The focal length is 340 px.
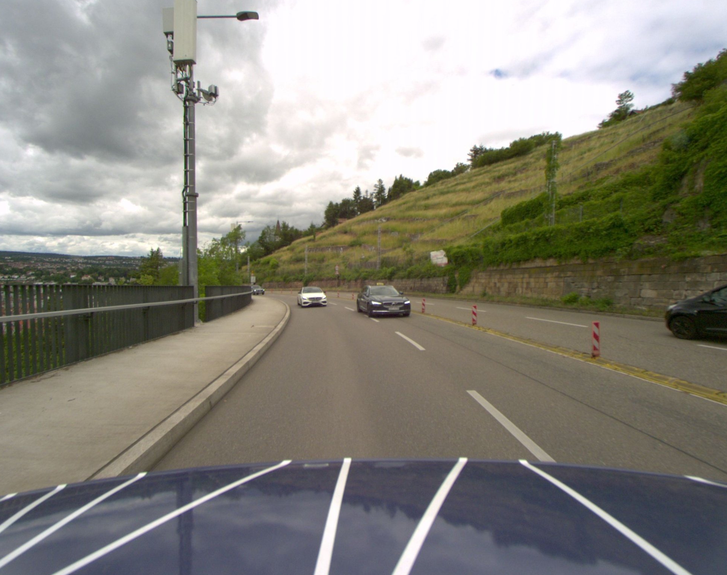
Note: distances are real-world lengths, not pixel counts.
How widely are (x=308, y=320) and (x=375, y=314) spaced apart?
125 inches

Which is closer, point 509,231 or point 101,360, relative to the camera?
point 101,360

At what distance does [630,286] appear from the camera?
13.7 meters

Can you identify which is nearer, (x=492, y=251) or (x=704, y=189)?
(x=704, y=189)

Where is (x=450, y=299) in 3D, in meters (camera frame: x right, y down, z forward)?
(6.78, 0.99, 27.36)

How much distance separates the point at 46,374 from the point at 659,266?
56.4 feet

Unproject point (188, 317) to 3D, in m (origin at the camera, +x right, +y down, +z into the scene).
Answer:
(-5.26, 0.90, 10.03)

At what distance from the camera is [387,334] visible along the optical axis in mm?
11594

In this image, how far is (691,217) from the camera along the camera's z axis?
13000 millimetres

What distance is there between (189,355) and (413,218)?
215 ft

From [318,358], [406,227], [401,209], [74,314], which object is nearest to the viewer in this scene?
[74,314]

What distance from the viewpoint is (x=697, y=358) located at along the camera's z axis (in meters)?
7.30

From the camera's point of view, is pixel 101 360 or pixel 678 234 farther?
pixel 678 234

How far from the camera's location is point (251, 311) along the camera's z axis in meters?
18.6

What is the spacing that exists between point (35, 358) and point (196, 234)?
22.5 feet

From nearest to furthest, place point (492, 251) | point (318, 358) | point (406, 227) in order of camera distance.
point (318, 358)
point (492, 251)
point (406, 227)

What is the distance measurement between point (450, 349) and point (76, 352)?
7710 mm

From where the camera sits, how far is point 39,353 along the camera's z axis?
185 inches

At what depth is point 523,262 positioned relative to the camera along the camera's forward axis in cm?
2053

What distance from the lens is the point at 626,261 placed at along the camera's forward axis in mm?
14440

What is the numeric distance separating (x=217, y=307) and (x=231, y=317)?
172cm

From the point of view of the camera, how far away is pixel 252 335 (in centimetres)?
1006

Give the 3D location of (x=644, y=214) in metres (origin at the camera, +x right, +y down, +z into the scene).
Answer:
(11.56, -3.03, 14.70)
